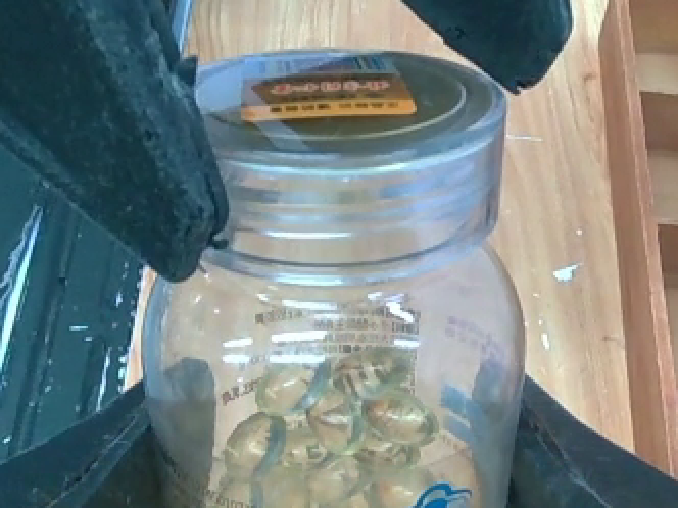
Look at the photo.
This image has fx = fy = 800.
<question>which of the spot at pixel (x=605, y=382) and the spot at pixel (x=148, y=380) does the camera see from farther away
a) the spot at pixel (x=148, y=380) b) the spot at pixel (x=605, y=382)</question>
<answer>b</answer>
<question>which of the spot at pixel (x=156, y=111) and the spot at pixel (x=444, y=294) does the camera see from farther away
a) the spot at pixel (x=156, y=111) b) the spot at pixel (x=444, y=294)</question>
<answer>b</answer>
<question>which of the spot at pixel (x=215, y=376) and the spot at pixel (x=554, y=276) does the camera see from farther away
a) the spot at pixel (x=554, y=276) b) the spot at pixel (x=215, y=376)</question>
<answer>a</answer>
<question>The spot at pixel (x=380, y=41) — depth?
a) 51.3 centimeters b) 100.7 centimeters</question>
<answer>a</answer>
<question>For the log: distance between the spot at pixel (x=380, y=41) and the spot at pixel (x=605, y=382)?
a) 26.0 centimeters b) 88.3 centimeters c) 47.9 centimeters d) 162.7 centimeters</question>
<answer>a</answer>
